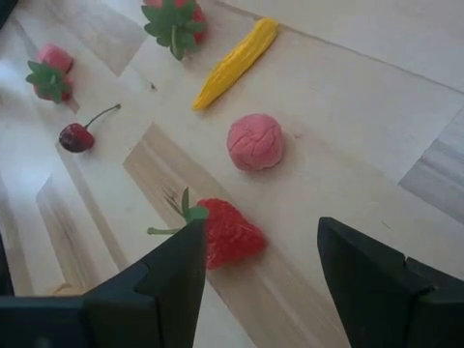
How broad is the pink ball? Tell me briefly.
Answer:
Edge to edge, the pink ball spans 0.028 m.
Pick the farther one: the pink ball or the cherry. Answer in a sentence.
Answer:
Between the cherry and the pink ball, the one that lies farther from the camera is the cherry.
